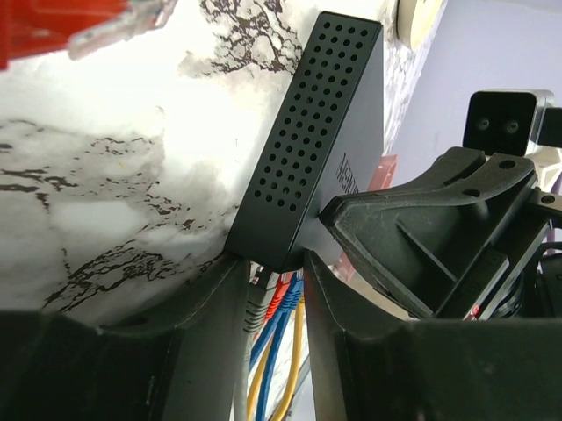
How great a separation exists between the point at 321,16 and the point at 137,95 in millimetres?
93

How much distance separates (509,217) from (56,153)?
19.8cm

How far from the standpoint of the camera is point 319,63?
0.426ft

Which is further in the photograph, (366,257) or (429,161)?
(429,161)

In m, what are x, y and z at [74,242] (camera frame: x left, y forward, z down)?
(0.042, 0.068, 0.006)

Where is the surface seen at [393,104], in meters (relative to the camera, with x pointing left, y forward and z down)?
(-0.140, 0.435, -0.140)

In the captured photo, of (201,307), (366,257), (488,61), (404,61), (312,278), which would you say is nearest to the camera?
(201,307)

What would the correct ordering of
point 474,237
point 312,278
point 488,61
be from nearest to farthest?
point 312,278 → point 474,237 → point 488,61

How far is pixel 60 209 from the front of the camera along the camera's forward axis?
6.2 centimetres

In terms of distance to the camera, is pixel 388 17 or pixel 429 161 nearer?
pixel 388 17

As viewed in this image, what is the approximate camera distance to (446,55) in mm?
646

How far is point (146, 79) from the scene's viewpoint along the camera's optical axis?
0.069 m

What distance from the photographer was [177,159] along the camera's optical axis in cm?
8.8

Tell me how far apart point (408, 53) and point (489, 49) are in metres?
0.352

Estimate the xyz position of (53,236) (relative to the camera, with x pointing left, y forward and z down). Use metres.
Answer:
(0.043, 0.063, 0.004)

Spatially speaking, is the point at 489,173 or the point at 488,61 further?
the point at 488,61

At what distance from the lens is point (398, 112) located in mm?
511

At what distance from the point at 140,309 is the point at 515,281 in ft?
0.688

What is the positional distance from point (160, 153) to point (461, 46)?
28.68 inches

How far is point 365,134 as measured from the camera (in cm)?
17.4

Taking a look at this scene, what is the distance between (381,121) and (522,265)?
10.9 centimetres

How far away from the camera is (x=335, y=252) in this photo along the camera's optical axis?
21.2cm

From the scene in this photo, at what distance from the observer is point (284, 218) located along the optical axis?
0.421 ft
